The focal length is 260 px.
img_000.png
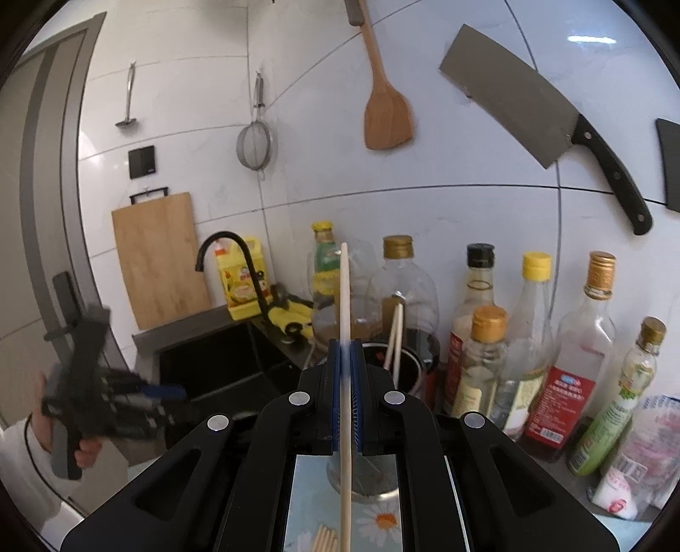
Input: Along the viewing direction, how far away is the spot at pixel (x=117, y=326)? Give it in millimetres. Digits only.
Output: 579
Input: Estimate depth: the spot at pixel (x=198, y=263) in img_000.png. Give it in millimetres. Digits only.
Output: 536
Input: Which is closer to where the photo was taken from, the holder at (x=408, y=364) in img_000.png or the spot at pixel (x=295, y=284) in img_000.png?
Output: holder at (x=408, y=364) in img_000.png
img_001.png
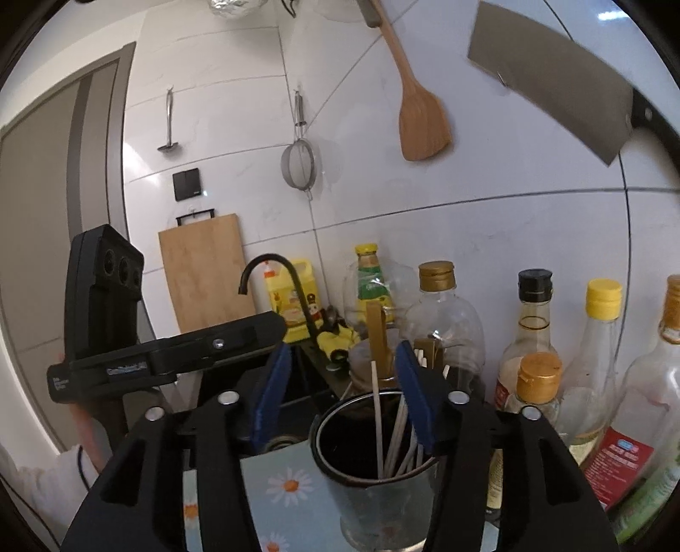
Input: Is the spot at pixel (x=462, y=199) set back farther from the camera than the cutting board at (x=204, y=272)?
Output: nope
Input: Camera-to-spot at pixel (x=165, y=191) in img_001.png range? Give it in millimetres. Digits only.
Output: 634
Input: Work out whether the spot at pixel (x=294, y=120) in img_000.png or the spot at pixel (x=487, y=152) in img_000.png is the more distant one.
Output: spot at pixel (x=294, y=120) in img_000.png
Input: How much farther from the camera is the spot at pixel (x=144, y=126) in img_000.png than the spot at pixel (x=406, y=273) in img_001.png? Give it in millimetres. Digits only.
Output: 93
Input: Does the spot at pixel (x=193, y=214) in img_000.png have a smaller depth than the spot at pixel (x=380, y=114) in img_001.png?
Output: nope
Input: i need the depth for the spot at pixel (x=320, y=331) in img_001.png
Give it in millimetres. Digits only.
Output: 711
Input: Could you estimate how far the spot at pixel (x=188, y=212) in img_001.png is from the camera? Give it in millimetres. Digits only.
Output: 674
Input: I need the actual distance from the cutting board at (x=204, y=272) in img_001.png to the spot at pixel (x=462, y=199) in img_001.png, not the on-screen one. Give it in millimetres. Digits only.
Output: 688
